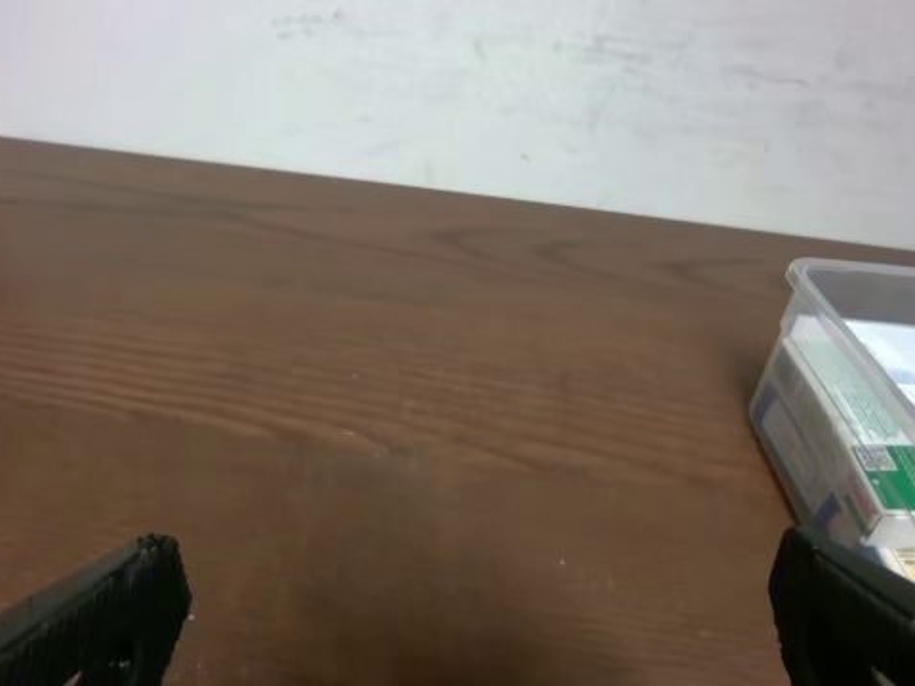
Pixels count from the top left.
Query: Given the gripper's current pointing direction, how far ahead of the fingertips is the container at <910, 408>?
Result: Something like 6.6 inches.
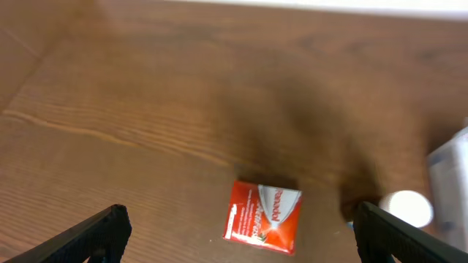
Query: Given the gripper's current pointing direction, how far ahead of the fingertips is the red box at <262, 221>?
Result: Something like 5.2 inches.
